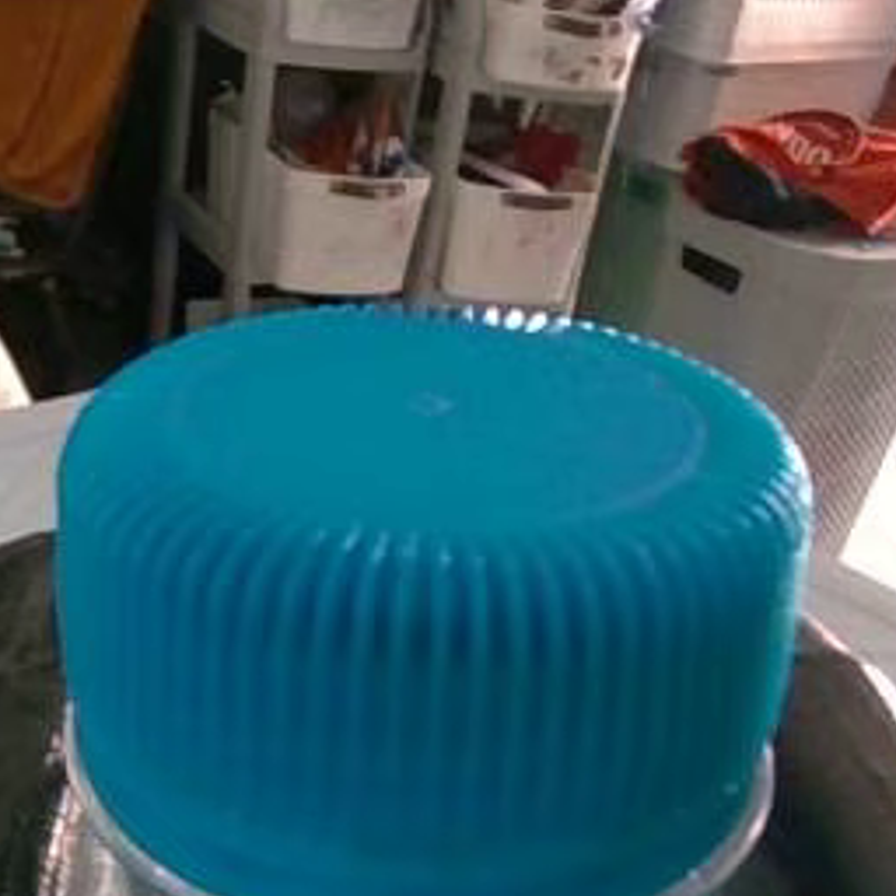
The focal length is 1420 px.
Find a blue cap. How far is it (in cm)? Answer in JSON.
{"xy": [369, 547], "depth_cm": 5.7}
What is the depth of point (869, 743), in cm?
7.2
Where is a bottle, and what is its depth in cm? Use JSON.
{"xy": [299, 642], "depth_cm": 5.7}
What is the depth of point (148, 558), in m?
0.060
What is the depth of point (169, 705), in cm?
6.0
